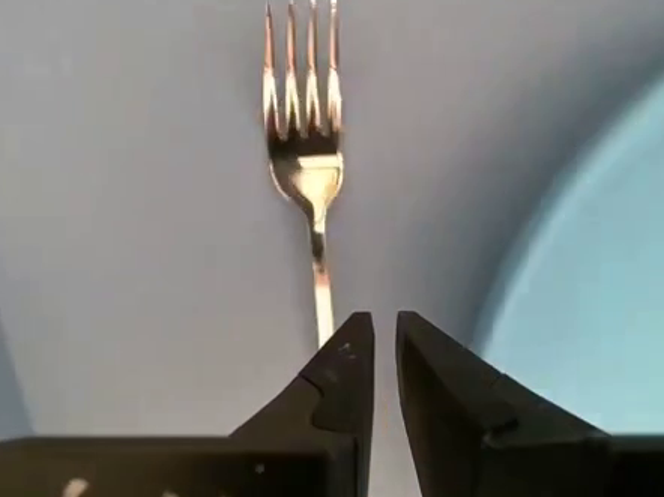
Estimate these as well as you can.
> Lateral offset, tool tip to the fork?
Best guess: 0.8 in left.
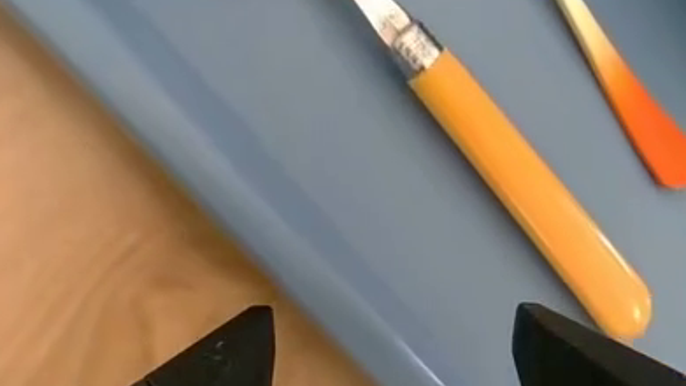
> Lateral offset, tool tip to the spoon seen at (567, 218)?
Best guess: 1.9 in right.
